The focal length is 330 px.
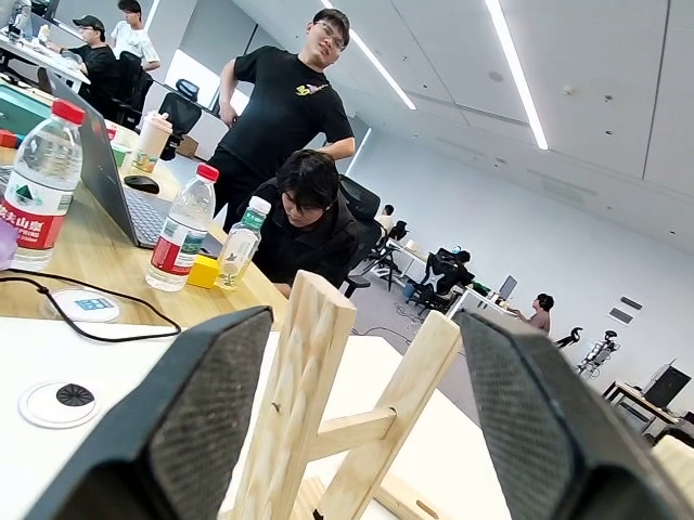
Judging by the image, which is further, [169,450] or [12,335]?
[12,335]

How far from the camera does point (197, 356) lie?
0.063m

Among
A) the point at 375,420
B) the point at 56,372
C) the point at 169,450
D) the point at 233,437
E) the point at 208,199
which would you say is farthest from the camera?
the point at 208,199

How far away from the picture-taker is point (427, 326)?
258 millimetres

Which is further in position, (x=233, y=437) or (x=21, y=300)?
(x=21, y=300)

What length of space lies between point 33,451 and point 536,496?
1.168 ft

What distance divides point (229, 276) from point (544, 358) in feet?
2.289

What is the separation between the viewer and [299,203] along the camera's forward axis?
3.686 feet

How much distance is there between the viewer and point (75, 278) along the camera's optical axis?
0.480 metres

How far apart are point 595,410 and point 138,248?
0.777 metres

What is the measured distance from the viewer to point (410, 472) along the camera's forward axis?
1.543 ft

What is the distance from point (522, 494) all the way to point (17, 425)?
372mm

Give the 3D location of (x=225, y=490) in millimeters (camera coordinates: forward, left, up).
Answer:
(70, 29, -44)

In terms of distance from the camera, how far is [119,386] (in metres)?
0.347

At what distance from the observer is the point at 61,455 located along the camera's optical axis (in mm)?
261

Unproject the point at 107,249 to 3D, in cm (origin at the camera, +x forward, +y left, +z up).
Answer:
(59.9, 45.6, 6.7)

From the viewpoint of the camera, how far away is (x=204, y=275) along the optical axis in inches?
25.69

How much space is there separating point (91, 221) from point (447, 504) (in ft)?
2.654

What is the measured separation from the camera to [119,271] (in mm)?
558

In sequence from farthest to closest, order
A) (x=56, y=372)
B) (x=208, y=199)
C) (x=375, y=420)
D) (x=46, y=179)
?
(x=208, y=199), (x=46, y=179), (x=56, y=372), (x=375, y=420)

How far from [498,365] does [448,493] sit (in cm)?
49.8

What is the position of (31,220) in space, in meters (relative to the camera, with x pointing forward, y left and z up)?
(0.412, 0.412, 0.083)
